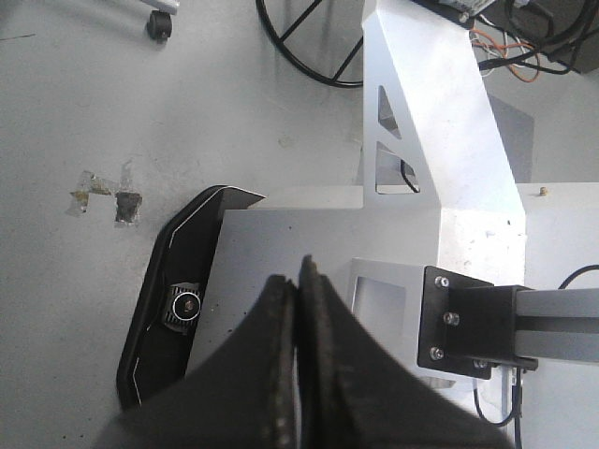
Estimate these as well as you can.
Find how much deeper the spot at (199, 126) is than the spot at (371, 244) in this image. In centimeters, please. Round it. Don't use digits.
Fifty-three centimetres.

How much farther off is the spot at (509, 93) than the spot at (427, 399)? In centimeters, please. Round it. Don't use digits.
One hundred fifty-three centimetres.

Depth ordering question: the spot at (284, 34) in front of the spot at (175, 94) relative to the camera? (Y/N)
N.

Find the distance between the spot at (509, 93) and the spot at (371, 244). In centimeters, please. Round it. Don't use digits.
One hundred twenty-nine centimetres.

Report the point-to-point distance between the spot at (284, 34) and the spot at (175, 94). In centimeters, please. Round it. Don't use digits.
Thirty-six centimetres.

